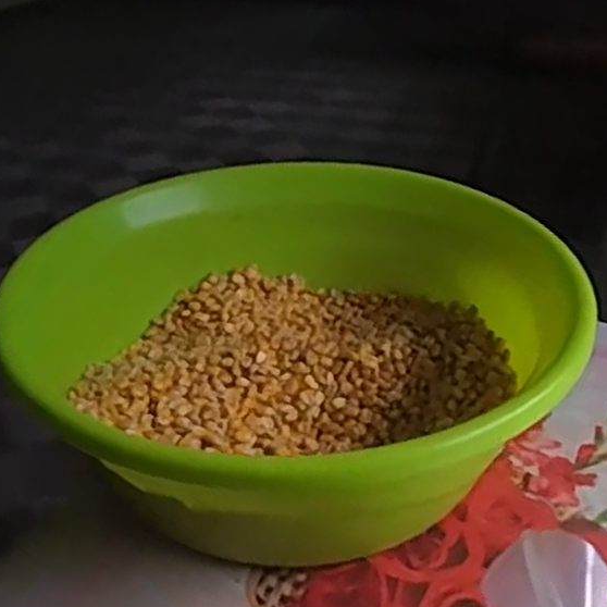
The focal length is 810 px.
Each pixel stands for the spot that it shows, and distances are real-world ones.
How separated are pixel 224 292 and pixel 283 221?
0.240ft

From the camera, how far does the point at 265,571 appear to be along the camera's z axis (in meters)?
0.466

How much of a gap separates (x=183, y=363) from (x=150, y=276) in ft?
0.313

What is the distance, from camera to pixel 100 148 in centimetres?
236.7

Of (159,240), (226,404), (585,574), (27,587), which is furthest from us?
(159,240)

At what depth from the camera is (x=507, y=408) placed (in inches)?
15.64

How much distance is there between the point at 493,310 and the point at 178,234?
24.4cm

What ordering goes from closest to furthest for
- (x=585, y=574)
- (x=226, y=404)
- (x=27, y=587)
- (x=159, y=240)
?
(x=585, y=574) < (x=27, y=587) < (x=226, y=404) < (x=159, y=240)

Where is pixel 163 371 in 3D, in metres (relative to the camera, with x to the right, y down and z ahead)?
(-0.095, 0.046, 0.544)

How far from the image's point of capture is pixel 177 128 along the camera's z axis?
99.75 inches

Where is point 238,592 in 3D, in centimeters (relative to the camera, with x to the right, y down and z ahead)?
(-3.7, 16.3, 45.3)

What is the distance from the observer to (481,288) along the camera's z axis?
592 millimetres

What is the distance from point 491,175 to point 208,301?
1.433 meters

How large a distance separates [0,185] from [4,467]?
3.715ft

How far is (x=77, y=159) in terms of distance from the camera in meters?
2.272

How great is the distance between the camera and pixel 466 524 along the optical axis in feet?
1.615

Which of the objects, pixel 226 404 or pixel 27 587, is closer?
pixel 27 587

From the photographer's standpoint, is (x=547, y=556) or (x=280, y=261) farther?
(x=280, y=261)

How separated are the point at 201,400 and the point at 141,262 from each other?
0.453 feet

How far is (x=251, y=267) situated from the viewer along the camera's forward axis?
665 mm

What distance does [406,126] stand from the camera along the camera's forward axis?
2.318 meters

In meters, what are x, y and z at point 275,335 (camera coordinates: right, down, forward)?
(-0.021, 0.024, 0.607)

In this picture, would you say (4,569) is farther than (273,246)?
No
